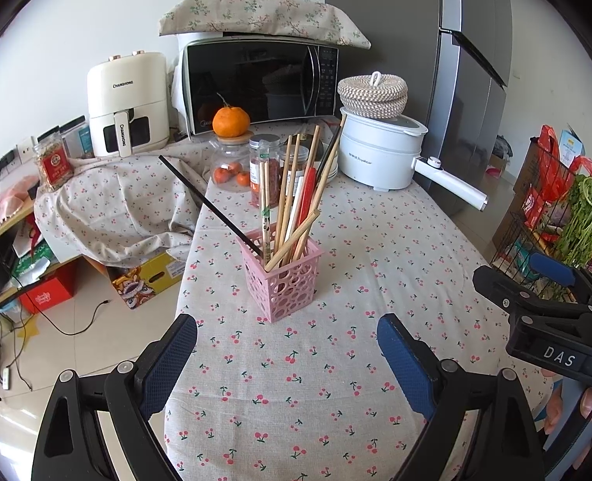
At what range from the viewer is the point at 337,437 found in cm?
19.0

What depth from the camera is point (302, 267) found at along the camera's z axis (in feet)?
0.899

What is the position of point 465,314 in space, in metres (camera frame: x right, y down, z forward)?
(0.284, 0.118, 0.311)

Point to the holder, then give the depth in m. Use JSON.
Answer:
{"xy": [282, 277], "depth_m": 0.260}

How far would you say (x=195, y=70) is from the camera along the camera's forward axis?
42.2 cm

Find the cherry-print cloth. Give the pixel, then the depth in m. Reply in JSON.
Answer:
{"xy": [334, 377], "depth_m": 0.249}

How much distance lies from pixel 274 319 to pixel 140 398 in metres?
0.254

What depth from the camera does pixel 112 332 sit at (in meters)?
0.545

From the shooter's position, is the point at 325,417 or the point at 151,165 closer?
the point at 325,417

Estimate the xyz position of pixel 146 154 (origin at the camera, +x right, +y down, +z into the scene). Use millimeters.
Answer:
(-390, -232, 510)

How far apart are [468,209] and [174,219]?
1.558m

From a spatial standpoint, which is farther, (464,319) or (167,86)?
(167,86)

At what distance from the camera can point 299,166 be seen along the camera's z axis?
462 mm

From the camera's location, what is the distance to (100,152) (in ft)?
1.480

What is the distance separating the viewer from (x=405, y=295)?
346mm

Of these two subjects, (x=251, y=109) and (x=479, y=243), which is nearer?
(x=251, y=109)

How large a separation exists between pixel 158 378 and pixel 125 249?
0.651 m

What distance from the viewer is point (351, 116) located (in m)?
0.505

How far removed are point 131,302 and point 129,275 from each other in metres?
0.109
